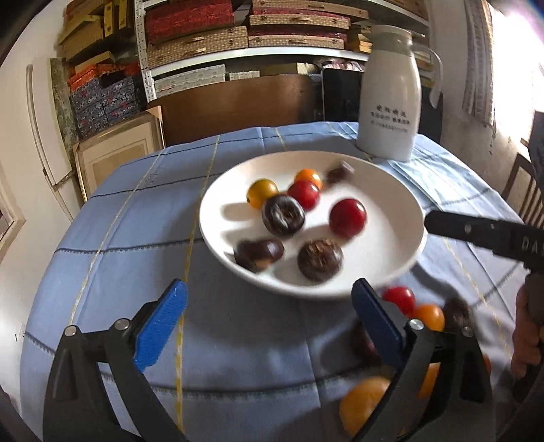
Query: If I'm looking through this camera, how far away is the spot at pixel (334, 116)?
Result: Approximately 1029 millimetres.
Query: Please report the distance between the lens and the spot at pixel (429, 130).
Result: Approximately 1123 millimetres.
Query: Please report how much more distance separates the camera from the spot at pixel (406, 107) than from the spot at pixel (355, 341).
Result: Approximately 174 millimetres.
Query: Is the spot at pixel (243, 336) more remote from the camera than the spot at pixel (285, 187)? (Y/N)
Result: N.
Query: Tell me how far into the scene the spot at pixel (413, 253) sits, measured from the camera.
Result: Approximately 152 millimetres.
